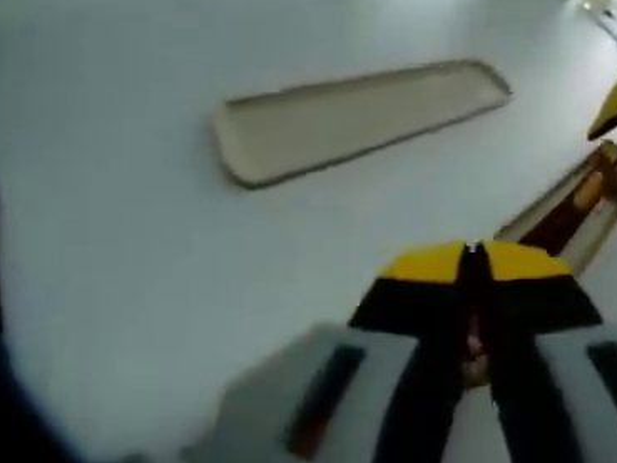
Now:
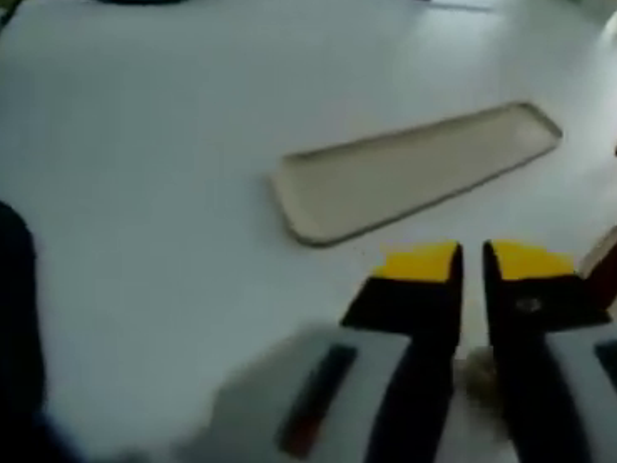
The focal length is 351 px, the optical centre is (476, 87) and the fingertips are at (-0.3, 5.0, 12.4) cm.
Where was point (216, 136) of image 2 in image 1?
[165, 84]
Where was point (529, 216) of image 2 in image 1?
[474, 170]
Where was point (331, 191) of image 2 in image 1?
[272, 135]
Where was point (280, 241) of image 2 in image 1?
[218, 183]
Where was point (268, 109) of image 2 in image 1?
[216, 58]
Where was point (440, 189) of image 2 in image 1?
[383, 136]
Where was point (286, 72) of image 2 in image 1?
[238, 24]
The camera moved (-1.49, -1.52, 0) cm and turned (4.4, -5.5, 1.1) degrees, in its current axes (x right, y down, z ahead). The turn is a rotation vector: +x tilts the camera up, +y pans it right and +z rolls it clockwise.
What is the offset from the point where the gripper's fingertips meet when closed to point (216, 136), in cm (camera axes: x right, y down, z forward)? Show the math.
Same point in image 1: (165, 84)
Lens distortion: too large to triangulate
Depth ≈ 15.9 cm
Right of the camera ≈ -14.9 cm
Down from the camera ≈ 2.8 cm
From the fingertips = (right, down, depth) − fingertips = (-14.9, 2.8, 15.9) − (-0.3, 5.0, 12.4) = (-14.6, -2.2, 3.5) cm
Would the fingertips close on that exact spot? no
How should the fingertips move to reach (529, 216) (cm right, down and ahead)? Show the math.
Same point in image 1: (474, 170)
Lens distortion: too large to triangulate
Depth ≈ 21.6 cm
Right of the camera ≈ 3.4 cm
Down from the camera ≈ 8.4 cm
From the fingertips = (right, down, depth) − fingertips = (3.4, 8.4, 21.6) − (-0.3, 5.0, 12.4) = (3.7, 3.4, 9.2) cm
Would the fingertips close on that exact spot? no
